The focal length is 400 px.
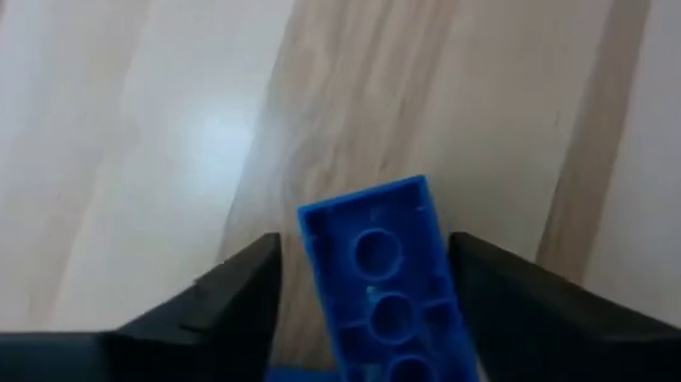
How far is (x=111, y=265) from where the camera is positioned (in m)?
0.121

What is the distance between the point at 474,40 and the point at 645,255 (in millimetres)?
82

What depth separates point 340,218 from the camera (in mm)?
100

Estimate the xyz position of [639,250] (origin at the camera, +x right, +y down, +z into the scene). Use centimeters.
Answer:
(8.9, 1.8, 12.2)

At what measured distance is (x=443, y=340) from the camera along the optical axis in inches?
3.83

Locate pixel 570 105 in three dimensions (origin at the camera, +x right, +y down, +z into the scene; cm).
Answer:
(6.9, -2.6, 12.1)

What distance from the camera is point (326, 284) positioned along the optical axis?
0.099m

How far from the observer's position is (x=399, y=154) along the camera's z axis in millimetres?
121

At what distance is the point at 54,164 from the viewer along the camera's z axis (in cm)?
12.0

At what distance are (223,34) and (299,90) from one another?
2.9cm

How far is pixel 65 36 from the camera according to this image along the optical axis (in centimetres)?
12.0

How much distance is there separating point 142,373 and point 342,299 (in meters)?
0.062

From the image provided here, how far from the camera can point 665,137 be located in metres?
0.122

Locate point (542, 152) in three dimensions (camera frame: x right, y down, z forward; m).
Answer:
(0.060, -0.012, 0.121)

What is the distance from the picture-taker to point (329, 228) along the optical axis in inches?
3.95

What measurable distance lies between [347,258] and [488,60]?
0.073 m

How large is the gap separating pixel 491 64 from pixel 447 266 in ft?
0.208

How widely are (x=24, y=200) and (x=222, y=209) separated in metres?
0.062
